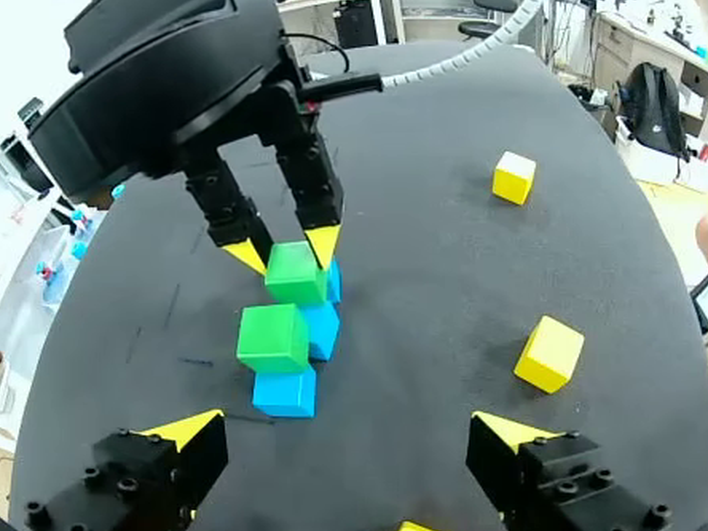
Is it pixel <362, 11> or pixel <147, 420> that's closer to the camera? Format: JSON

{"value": "pixel <147, 420>"}

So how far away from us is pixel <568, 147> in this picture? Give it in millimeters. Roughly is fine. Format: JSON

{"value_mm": 308}

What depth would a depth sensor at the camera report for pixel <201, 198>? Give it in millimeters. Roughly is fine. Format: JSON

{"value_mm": 162}

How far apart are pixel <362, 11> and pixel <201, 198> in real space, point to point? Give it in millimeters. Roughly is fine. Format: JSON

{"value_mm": 2347}

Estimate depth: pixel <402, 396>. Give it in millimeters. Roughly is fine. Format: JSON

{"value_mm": 192}

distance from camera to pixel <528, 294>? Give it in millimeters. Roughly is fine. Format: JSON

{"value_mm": 217}

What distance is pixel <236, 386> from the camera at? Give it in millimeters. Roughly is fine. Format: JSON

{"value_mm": 212}

